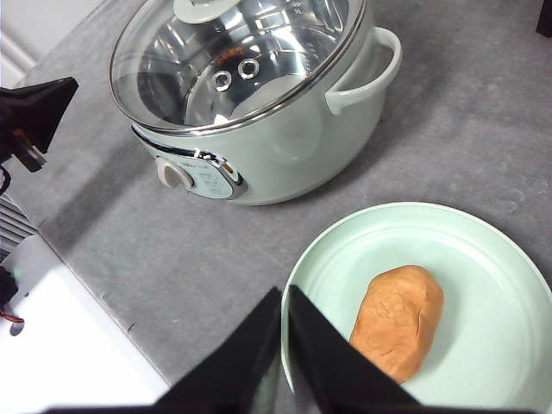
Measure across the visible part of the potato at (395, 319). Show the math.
Physical size ~ 5.5 cm
Endpoints: (360, 306), (434, 334)
Size in pixels = sqrt((434 - 360)**2 + (334 - 306)**2) = 79 px
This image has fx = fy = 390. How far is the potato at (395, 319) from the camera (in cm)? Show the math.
Distance = focal length * physical size / size in pixels = 390 * 5.5 / 79 = 27.2 cm
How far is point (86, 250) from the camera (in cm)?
46.2
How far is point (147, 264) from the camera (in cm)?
42.5
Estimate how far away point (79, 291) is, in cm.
43.7
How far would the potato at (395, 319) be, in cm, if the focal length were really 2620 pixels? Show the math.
Distance = focal length * physical size / size in pixels = 2620 * 5.5 / 79 = 182.4 cm
